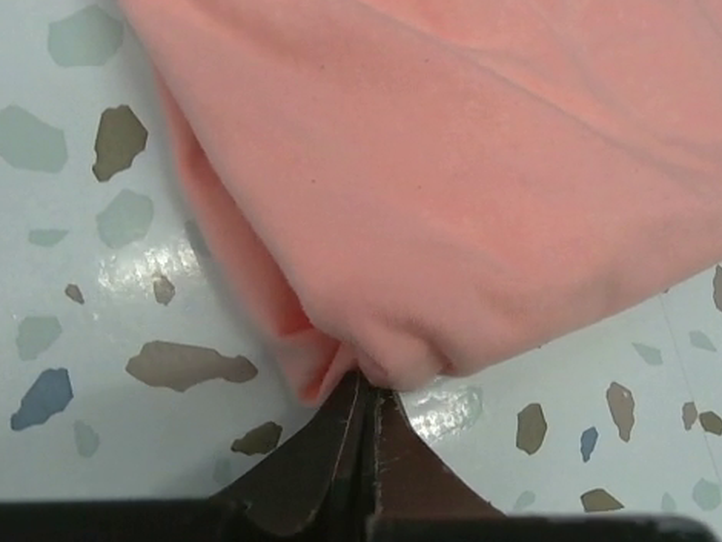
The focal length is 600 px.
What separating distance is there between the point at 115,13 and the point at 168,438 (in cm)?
11.1

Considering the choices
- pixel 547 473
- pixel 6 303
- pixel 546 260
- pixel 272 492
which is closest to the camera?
pixel 272 492

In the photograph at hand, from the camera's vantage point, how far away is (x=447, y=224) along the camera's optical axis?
0.524 feet

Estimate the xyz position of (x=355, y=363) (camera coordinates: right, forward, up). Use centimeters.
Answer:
(-0.1, 14.8, -2.3)

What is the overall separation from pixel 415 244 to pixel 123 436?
0.280ft

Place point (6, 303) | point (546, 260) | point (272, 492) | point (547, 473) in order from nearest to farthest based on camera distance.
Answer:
1. point (272, 492)
2. point (6, 303)
3. point (546, 260)
4. point (547, 473)

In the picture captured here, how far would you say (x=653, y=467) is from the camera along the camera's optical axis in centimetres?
20.3

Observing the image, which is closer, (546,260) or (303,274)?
(303,274)

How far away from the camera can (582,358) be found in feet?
0.653

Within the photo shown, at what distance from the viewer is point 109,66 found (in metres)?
0.159

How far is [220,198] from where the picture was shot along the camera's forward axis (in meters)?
0.157

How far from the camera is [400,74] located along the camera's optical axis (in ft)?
0.544

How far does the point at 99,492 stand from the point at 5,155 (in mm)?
83

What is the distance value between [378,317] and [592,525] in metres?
0.112

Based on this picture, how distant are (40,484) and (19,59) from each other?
4.00 inches

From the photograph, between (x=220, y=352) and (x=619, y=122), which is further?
(x=619, y=122)

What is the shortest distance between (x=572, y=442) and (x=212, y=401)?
0.383 feet

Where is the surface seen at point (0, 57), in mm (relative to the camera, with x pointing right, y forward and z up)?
(-86, 151, 51)

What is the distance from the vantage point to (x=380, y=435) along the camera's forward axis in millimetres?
102

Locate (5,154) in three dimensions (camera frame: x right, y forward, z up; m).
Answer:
(-0.084, 0.148, 0.028)

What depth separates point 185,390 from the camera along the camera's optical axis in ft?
0.503

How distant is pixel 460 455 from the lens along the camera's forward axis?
0.581 feet
